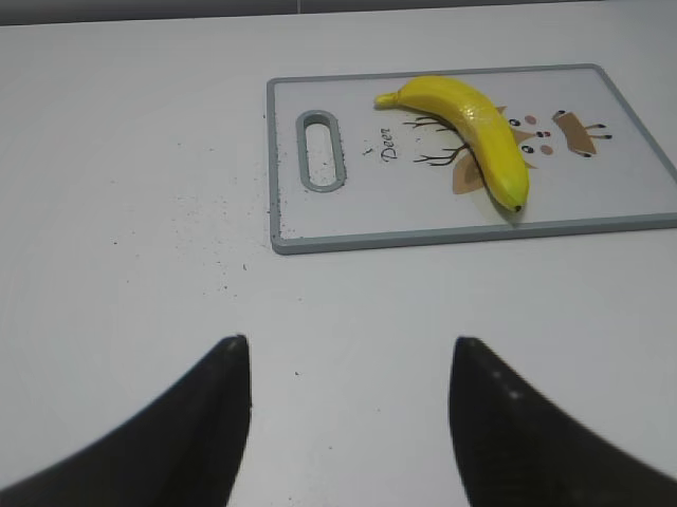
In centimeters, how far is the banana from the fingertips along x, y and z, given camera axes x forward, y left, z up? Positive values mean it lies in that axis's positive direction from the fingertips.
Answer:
36.5, -9.5, 16.4
